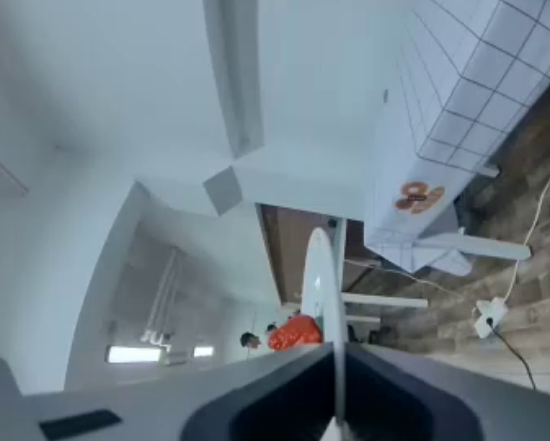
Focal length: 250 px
**If I drew a straight line from point x=549, y=195 to the strawberry at x=294, y=330, how long would it be? Tell me briefly.**
~44.8 inches

**What distance is there between point x=542, y=69 and point x=485, y=62? Tell me briefly.**
It comes to 4.0 inches.

**How much more distant from the viewpoint is point x=549, y=195 than point x=449, y=111? Tell me briefly.**
I'd say 9.9 inches.

**I want to know how far point x=542, y=69 is from the camera. Tell me briefly.**
Somewhere near 7.7 inches.

